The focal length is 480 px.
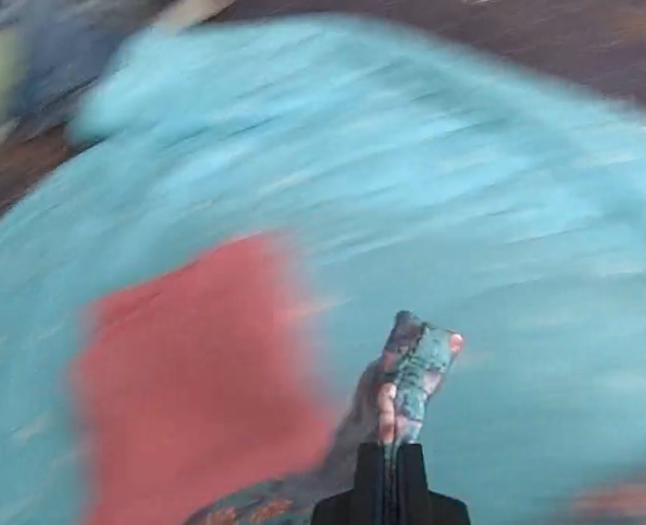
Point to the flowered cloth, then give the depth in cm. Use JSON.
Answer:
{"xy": [421, 359], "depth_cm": 14.4}

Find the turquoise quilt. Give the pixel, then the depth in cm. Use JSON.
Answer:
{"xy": [410, 162], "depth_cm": 54.4}

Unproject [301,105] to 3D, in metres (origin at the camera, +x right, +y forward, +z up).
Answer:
(-0.033, 0.609, 0.209)

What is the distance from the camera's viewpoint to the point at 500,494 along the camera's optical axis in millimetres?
202

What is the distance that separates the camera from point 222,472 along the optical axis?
227 mm

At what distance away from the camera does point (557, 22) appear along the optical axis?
0.65m

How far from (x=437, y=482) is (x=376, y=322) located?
5.01 inches

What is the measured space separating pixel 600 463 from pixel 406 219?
0.32 meters

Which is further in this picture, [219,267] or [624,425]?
[219,267]

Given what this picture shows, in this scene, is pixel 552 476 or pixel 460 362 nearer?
pixel 552 476

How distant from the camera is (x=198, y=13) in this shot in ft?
2.34

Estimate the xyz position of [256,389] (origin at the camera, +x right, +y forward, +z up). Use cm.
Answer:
(-3.8, 26.0, -7.0)

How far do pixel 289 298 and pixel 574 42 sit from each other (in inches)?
25.86

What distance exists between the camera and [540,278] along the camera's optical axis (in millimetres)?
359

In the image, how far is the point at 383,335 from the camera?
311 millimetres

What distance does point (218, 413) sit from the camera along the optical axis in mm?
257

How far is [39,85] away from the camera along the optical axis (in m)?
0.62

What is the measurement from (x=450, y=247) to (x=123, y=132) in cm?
46.6

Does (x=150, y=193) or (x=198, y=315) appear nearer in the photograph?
(x=198, y=315)

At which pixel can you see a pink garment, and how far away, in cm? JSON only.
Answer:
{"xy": [194, 386], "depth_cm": 27.8}
